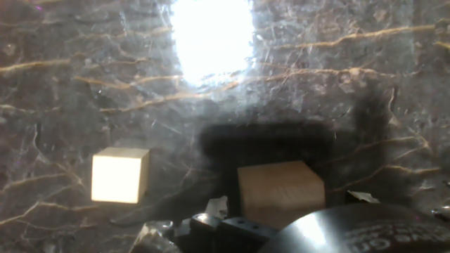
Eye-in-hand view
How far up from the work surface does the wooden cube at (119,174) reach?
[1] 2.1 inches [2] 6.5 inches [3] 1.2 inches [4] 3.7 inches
[3] 1.2 inches

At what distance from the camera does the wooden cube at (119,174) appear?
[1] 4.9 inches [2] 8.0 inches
[2] 8.0 inches

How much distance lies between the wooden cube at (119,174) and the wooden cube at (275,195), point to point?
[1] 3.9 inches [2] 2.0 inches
[1] 3.9 inches

